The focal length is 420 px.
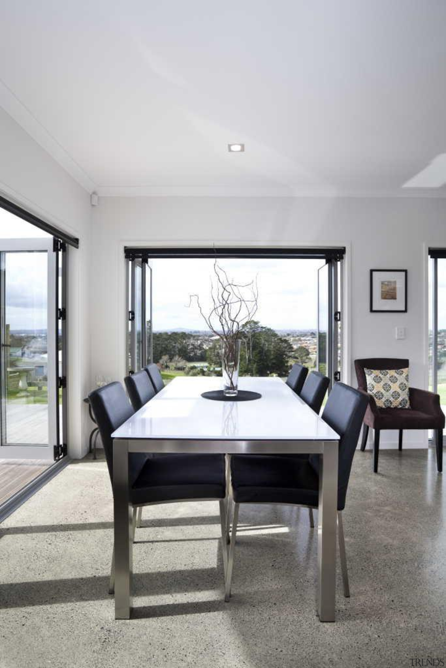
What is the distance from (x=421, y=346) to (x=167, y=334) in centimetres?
300

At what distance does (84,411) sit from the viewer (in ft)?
13.0

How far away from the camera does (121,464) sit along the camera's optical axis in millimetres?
1715

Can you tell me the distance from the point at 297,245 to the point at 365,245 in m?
0.70

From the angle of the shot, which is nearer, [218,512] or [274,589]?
[274,589]

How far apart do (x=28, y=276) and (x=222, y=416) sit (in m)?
2.55

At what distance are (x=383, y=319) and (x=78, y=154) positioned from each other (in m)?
3.22

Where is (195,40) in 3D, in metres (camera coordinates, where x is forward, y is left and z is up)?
(2.02, 0.13, 1.42)

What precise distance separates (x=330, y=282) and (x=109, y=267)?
2.29 meters

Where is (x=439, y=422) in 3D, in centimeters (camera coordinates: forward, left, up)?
(364, -189, -77)

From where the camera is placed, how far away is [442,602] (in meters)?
1.85

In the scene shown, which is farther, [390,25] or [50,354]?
[50,354]

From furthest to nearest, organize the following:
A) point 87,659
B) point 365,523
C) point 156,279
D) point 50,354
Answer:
point 156,279, point 50,354, point 365,523, point 87,659

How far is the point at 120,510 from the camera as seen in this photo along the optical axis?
173 cm

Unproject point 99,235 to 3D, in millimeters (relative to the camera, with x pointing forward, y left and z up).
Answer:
(4188, 1232, 983)

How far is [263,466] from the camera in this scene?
7.32 ft

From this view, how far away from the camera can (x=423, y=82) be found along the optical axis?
238 centimetres

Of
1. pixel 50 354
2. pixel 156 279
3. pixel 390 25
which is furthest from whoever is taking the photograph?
pixel 156 279

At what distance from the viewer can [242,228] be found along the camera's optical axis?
13.8ft

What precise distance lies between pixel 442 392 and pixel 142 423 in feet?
12.4

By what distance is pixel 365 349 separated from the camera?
4.26 meters

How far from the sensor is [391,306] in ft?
13.9

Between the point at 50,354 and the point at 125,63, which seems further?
the point at 50,354
